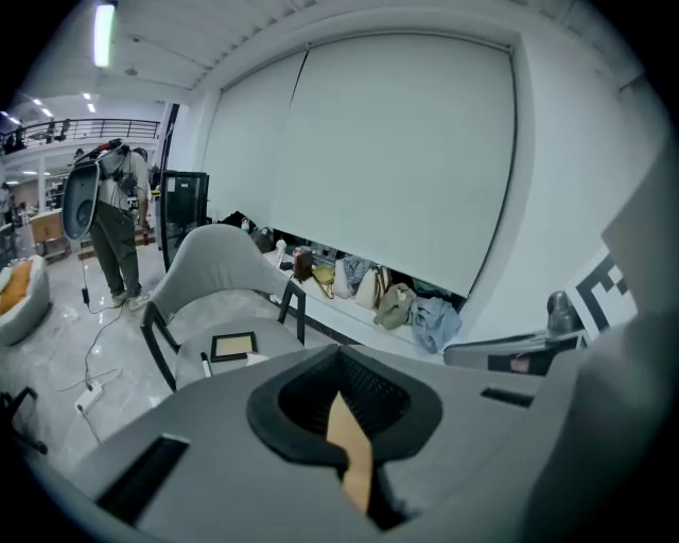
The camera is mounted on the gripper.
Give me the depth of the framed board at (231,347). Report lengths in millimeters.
It's roughly 451 mm from the lens.
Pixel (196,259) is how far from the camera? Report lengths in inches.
Roughly 18.9 in.
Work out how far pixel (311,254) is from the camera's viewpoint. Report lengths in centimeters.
About 117.2 cm from the camera.
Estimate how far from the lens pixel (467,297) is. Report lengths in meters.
Roughly 0.896 m.
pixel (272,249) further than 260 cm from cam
no
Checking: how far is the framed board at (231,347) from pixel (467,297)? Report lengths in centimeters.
Looks like 129.2 cm.
